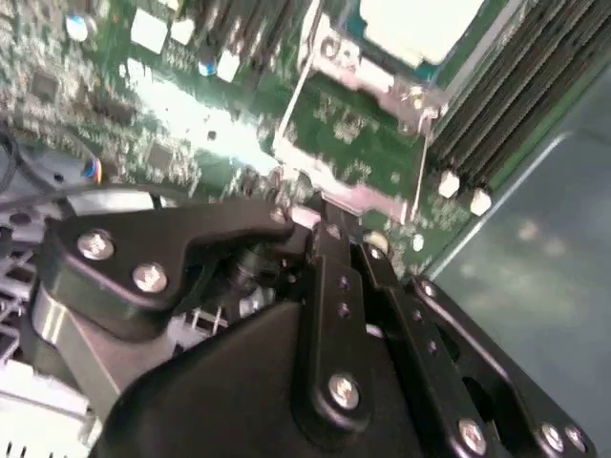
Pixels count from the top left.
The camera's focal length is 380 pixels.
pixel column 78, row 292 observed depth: 2.6 in
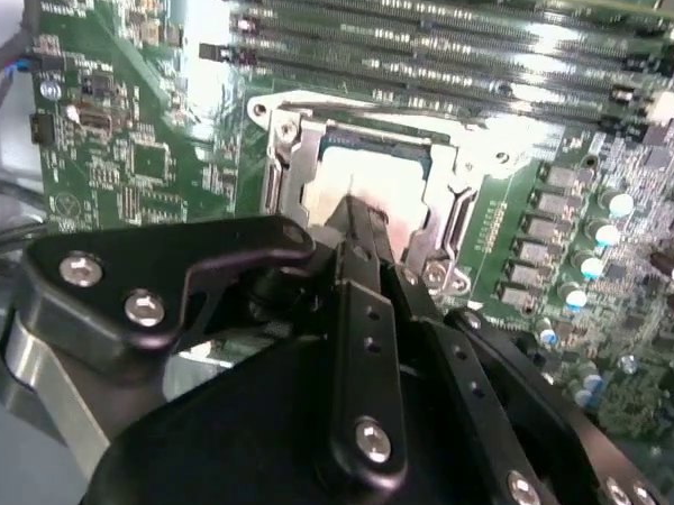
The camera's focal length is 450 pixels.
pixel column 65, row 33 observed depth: 6.7 in
